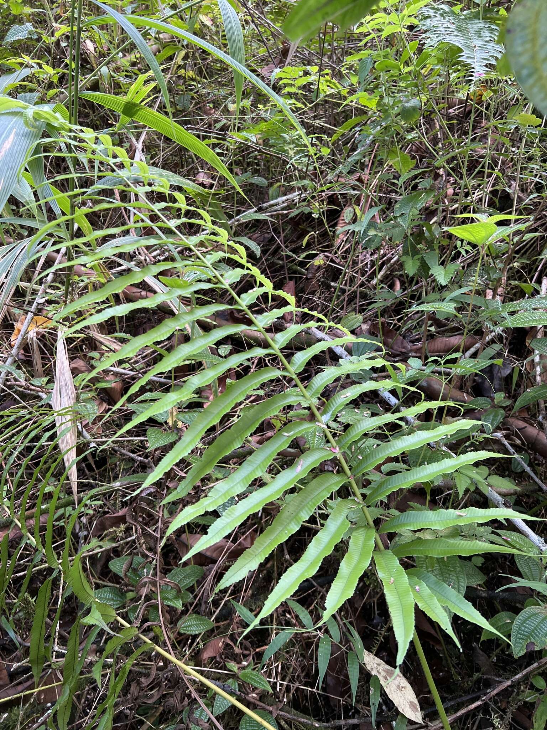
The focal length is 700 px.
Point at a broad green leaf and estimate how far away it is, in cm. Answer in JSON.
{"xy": [218, 55], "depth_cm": 106.1}
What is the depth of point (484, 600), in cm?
128.8
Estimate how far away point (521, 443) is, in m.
1.384
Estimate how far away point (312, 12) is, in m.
0.452
